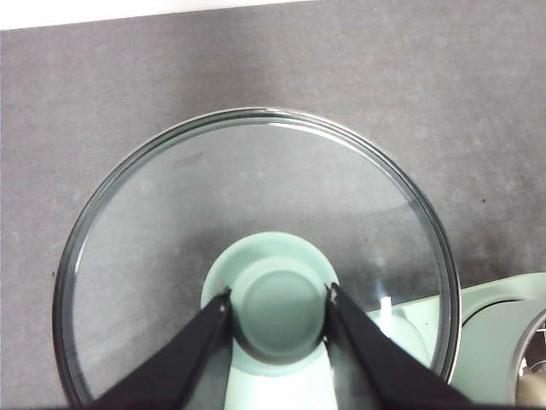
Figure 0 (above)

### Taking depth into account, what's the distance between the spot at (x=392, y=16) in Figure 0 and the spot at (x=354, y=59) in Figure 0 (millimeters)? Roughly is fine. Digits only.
88

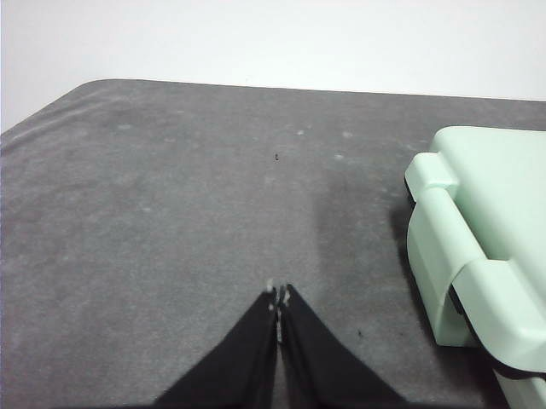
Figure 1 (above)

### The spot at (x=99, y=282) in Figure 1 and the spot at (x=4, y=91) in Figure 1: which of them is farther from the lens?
spot at (x=4, y=91) in Figure 1

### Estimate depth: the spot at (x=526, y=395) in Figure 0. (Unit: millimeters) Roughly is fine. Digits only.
265

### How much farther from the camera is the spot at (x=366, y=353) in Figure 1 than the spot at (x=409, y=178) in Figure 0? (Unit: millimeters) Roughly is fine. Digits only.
81

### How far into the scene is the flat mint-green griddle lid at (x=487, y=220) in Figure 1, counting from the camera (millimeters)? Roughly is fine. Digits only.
227

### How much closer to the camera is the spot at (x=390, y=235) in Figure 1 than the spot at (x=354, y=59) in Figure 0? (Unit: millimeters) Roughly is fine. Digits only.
134

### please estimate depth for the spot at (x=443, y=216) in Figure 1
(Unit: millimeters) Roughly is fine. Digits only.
238

